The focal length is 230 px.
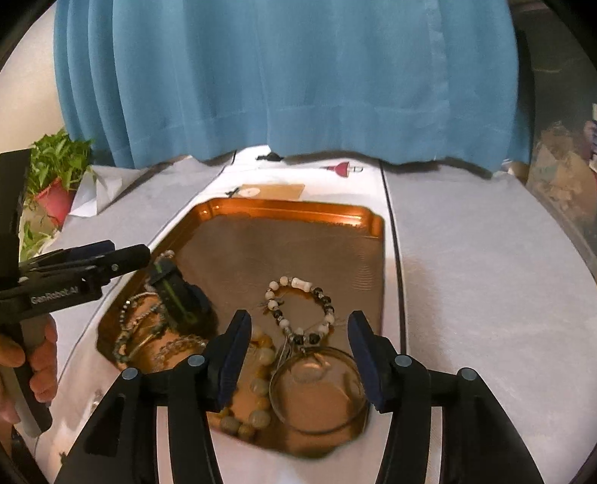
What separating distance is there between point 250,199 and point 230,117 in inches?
10.61

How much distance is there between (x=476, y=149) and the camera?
0.324m

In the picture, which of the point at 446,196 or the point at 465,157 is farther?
the point at 465,157

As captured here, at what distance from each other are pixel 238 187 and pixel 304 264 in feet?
0.740

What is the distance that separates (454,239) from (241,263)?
0.794 ft

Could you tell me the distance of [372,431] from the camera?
102 millimetres

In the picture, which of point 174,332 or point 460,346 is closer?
point 460,346

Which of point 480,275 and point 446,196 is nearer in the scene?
point 480,275

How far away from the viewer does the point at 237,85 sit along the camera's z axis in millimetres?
406

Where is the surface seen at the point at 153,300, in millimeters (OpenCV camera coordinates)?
(-150, 59, 203)

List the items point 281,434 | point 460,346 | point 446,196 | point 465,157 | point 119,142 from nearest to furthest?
1. point 281,434
2. point 460,346
3. point 446,196
4. point 465,157
5. point 119,142

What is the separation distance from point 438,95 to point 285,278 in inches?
13.96

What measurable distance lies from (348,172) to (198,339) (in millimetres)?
346

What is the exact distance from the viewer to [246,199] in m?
0.313

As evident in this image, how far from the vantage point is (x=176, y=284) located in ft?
0.469

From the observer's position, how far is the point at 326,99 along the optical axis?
0.347 meters

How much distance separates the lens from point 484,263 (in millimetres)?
193

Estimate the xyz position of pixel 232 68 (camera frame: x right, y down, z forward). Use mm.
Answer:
(-138, -368, 380)

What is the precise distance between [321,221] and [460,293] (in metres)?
0.176

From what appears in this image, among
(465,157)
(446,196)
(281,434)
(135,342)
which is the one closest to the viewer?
(281,434)

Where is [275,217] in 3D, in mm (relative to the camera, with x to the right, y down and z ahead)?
(-29, -32, 300)

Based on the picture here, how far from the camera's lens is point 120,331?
0.562ft

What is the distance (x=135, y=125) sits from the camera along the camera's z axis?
0.439 meters
